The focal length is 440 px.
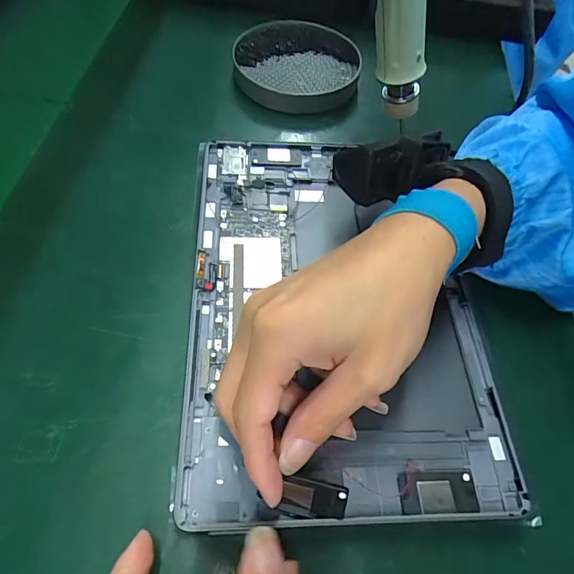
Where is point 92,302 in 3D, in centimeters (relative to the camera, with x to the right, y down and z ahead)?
(-11.9, 1.0, 26.8)

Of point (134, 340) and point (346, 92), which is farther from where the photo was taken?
point (346, 92)

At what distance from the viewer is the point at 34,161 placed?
32.0cm

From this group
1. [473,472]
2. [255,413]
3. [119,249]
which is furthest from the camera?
[119,249]

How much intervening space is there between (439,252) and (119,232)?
0.716 feet

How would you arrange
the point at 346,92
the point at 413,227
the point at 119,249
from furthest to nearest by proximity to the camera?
the point at 346,92 → the point at 119,249 → the point at 413,227

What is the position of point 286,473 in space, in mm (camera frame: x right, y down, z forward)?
(0, 81, 190)

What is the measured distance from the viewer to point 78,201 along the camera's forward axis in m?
0.314

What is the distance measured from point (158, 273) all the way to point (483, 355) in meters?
0.205

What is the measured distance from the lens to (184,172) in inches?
12.86

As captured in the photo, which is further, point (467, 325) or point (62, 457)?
point (467, 325)

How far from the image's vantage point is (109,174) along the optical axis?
13.07 inches

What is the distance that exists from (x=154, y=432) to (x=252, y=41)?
359 millimetres

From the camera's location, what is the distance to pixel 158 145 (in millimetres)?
346

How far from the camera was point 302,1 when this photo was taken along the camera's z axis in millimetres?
464

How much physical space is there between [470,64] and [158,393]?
0.462m

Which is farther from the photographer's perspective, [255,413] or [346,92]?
[346,92]

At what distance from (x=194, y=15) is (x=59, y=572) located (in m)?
0.515

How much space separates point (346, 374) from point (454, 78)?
0.439 meters

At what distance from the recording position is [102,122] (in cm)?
35.6

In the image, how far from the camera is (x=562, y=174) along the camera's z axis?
0.231 m

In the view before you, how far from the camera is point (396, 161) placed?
242 millimetres

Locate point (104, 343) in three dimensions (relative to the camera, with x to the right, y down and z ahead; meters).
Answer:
(-0.106, 0.033, 0.254)
